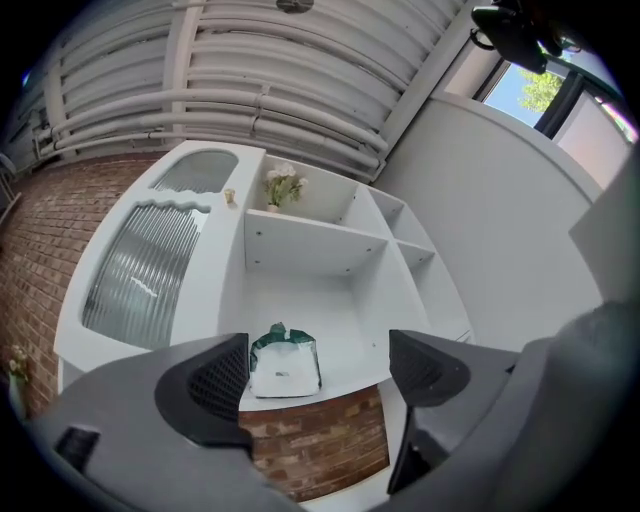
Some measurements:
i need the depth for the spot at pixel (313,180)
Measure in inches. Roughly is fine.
Around 23 inches.

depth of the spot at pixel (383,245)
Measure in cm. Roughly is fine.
The depth is 45 centimeters.

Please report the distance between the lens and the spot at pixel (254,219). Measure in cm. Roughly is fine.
I'd say 31 centimeters.

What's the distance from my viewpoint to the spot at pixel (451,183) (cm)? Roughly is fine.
Roughly 74 centimeters.

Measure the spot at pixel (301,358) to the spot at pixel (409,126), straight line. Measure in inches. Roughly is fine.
Around 71 inches, point to point.

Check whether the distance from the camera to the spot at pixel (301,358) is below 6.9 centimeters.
no

